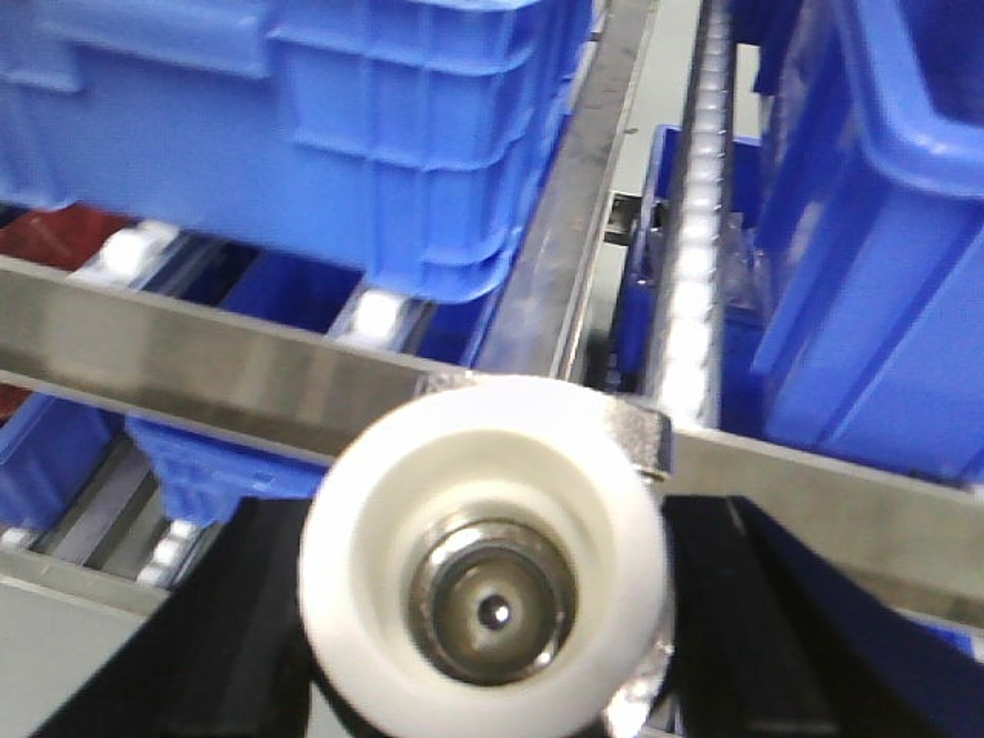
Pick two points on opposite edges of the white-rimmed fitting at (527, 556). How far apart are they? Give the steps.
Actual span ≈ 4.2 cm
Edges: (300, 556), (668, 556)
Apparent span = 668 - 300 = 368 px
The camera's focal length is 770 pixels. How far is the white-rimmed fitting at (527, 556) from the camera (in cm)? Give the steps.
Depth = focal length * actual span / apparent span = 770 * 4.2 / 368 = 8.8 cm
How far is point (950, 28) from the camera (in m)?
0.551
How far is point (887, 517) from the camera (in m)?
0.349
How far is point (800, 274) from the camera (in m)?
0.332
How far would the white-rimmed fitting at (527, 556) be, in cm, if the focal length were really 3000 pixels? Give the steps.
Depth = focal length * actual span / apparent span = 3000 * 4.2 / 368 = 34.2 cm
